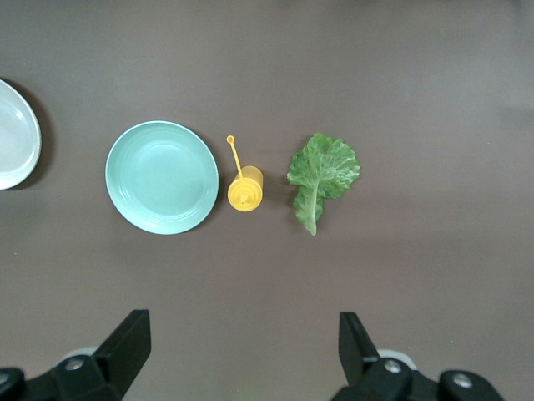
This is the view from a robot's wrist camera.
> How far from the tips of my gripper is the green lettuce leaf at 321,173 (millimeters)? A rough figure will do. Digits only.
422
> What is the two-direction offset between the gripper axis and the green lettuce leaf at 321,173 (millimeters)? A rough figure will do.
right by 105 / up by 63
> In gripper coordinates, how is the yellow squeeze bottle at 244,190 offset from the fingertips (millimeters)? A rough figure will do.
left by 20 / up by 44 / forward by 279
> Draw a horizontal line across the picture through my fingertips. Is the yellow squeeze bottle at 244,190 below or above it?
above
